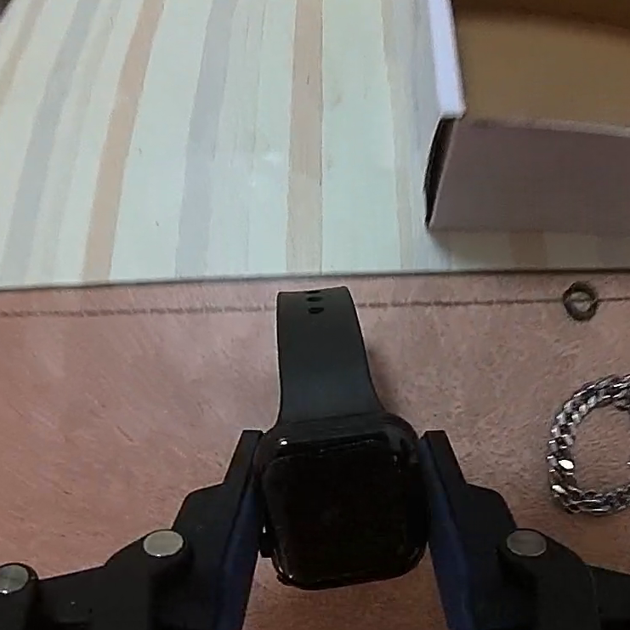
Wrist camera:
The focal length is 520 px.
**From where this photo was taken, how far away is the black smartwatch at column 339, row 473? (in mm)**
97 mm

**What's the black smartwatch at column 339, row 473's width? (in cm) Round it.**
3 cm

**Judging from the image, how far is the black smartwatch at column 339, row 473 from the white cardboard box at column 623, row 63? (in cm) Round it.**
22 cm

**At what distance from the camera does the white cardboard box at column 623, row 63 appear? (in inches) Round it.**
8 in

